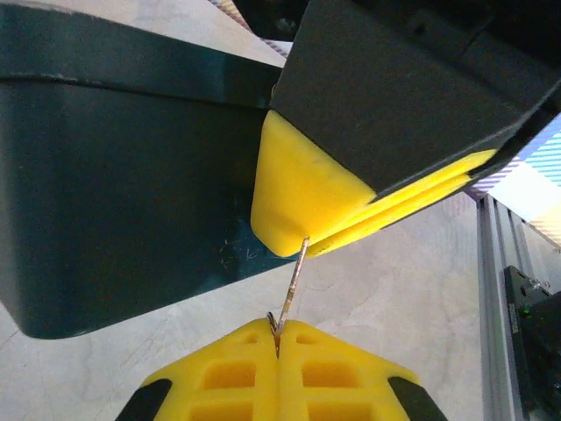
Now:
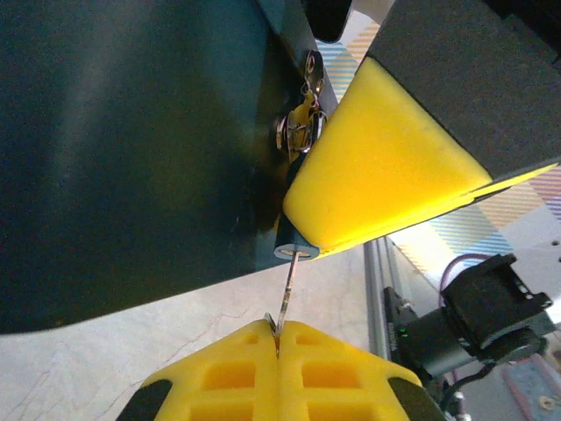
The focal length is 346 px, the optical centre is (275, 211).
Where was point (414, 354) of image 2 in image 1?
[541, 337]
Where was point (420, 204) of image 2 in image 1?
moved
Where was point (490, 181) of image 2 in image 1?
moved
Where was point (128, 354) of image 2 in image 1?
[221, 316]
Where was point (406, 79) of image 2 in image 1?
moved
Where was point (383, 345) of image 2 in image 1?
[502, 327]
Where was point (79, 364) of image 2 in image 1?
[184, 319]
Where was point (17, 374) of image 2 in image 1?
[142, 322]
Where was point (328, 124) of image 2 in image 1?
moved
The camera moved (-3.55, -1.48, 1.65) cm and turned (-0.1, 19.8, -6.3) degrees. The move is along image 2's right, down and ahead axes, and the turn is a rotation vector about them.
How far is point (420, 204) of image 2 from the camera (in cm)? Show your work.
In image 1: it moved, so can't triangulate
Depth ≈ 7.2 cm
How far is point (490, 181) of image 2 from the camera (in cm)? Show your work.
In image 1: it moved, so can't triangulate
Depth ≈ 6.9 cm
